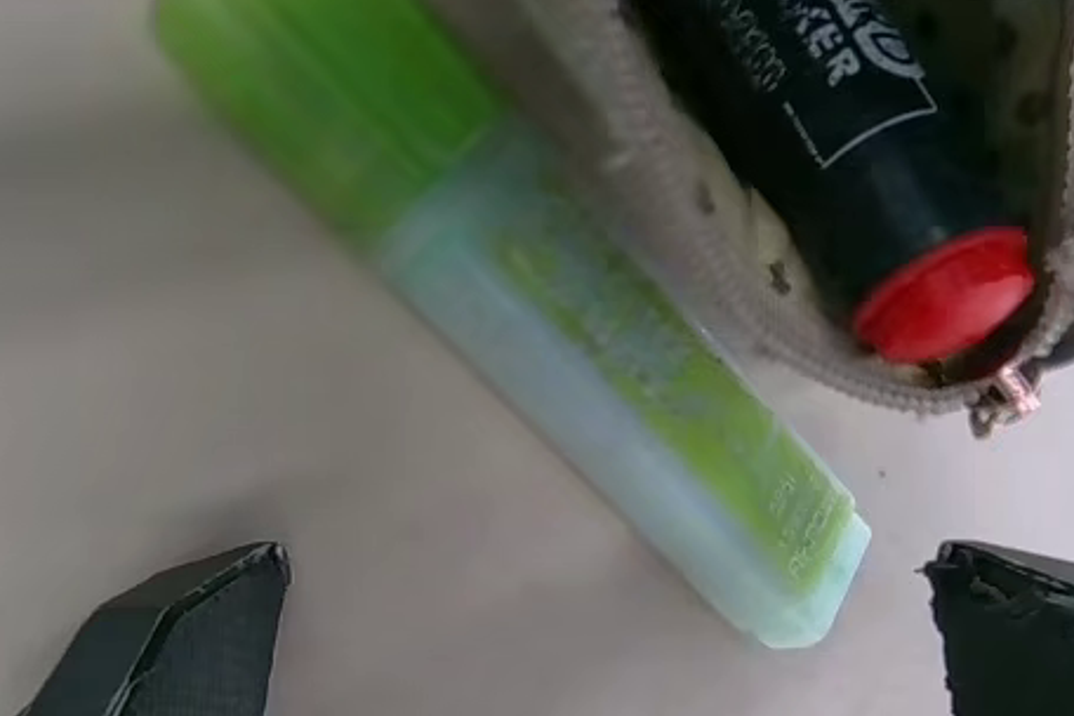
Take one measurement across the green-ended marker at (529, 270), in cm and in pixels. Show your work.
True size ≈ 2.4 cm
Edges: (451, 339), (591, 217)
Apparent size = sqrt((591 - 451)^2 + (339 - 217)^2) = 186 px
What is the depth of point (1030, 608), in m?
0.08
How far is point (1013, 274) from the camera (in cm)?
9.8
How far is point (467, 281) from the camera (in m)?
0.11
